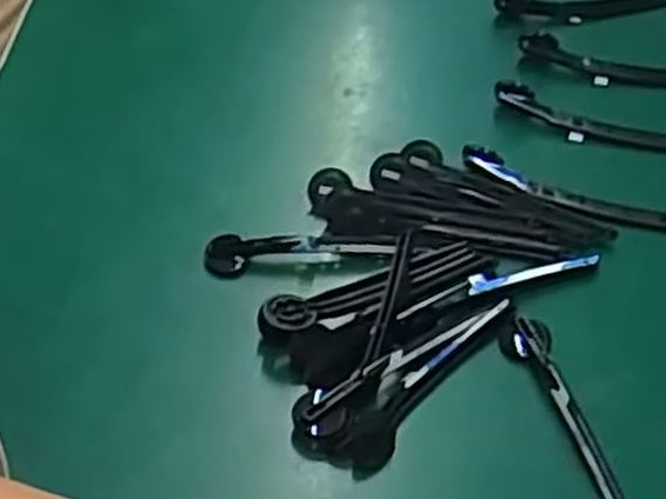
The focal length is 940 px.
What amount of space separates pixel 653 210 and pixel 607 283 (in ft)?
0.116

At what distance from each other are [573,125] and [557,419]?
12.3 cm

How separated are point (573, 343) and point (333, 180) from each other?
9.3cm

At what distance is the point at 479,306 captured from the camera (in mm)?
287

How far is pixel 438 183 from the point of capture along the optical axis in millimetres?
320

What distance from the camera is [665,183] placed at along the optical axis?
0.329 metres

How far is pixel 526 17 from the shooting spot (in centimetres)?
38.3

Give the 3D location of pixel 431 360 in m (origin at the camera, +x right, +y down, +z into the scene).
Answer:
(0.028, 0.033, 0.275)

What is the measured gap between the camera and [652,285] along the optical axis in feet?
0.989

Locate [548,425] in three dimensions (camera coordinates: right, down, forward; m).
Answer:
(0.059, 0.049, 0.261)

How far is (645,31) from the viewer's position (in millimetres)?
387

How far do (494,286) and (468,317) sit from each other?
0.015 m

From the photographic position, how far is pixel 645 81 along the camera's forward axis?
1.186 feet

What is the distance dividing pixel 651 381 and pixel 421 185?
0.314 ft

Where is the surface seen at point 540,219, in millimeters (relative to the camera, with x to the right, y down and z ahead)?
(66, -9, 310)

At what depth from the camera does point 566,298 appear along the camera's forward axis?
29.5 cm

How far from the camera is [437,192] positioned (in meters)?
0.317

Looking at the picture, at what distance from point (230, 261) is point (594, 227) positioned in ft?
0.387
